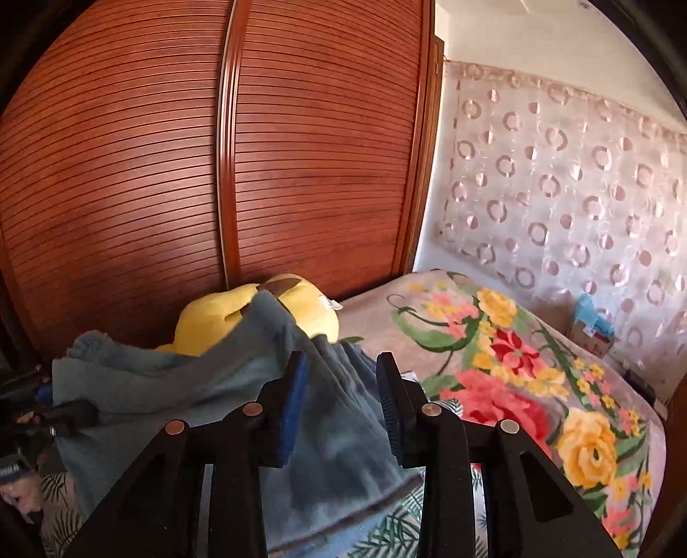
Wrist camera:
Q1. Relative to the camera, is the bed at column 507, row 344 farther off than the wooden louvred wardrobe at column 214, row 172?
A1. Yes

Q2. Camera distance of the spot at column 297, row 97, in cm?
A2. 61.4 centimetres

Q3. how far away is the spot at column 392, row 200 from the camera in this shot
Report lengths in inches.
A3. 42.6 inches

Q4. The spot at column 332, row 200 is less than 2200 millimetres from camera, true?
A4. Yes

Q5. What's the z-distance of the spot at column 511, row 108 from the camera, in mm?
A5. 1226 millimetres

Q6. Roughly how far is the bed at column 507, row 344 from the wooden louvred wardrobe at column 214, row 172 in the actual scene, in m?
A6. 1.002 metres

